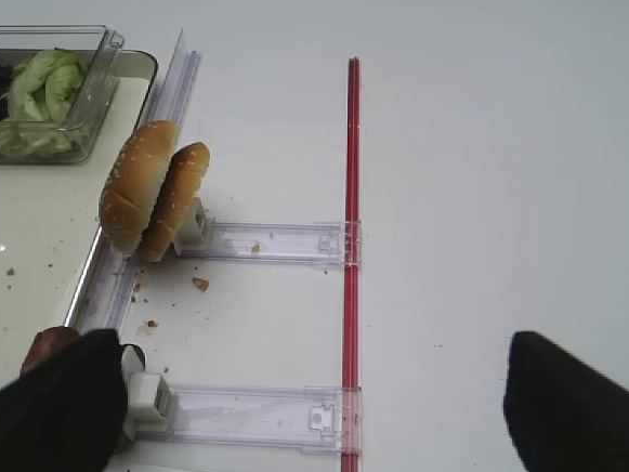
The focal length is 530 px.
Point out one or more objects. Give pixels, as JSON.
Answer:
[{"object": "patties", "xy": [48, 348]}]

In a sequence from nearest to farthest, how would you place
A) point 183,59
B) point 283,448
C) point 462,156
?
point 283,448
point 462,156
point 183,59

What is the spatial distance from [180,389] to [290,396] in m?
0.071

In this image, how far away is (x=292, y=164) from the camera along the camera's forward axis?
453mm

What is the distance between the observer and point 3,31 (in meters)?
0.513

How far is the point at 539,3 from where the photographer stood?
0.586 m

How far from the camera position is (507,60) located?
1.737 feet

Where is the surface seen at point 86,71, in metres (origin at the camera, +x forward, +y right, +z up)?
(0.473, -0.204, 0.147)

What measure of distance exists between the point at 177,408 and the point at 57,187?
0.724 feet

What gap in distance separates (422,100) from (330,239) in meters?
0.183

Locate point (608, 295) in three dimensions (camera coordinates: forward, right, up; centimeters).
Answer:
(37.7, 20.8, -4.2)

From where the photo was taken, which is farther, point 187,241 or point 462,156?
point 462,156

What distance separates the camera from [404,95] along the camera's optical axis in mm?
501

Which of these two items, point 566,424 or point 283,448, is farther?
point 283,448

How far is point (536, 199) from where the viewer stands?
16.80 inches

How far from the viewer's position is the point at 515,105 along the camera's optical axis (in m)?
0.491

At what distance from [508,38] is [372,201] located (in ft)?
0.875

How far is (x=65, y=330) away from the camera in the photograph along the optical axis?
0.298 m
